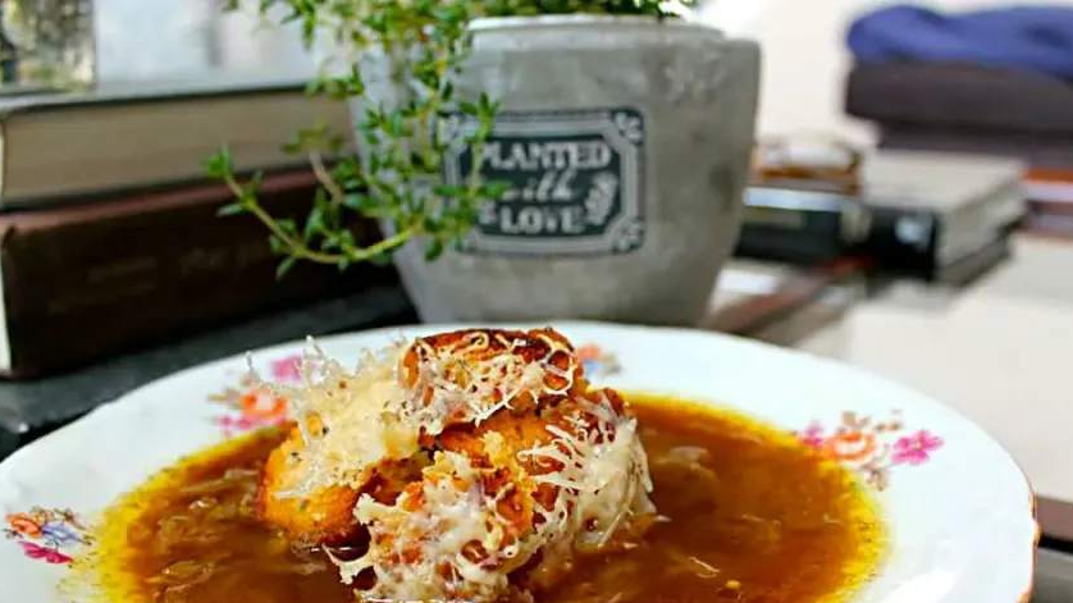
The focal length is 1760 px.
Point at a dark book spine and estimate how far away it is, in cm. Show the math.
Location: (151, 279)
Opposite edges: (5, 306), (374, 229)
Apparent span = √((374 − 5)² + (306 − 229)²) = 377 px
Actual span ≈ 12.7 cm
Depth = focal length × actual span / apparent span = 1760 × 12.7 / 377 = 59.3 cm
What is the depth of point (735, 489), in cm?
46.1
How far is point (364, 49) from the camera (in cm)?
58.1
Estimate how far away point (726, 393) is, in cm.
52.2
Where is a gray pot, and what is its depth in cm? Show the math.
Location: (597, 169)
Opposite edges: (451, 319), (724, 35)
Apparent span = √((724 − 451)² + (319 − 35)²) = 394 px
Actual span ≈ 13.0 cm
Depth = focal length × actual span / apparent span = 1760 × 13.0 / 394 = 58.1 cm
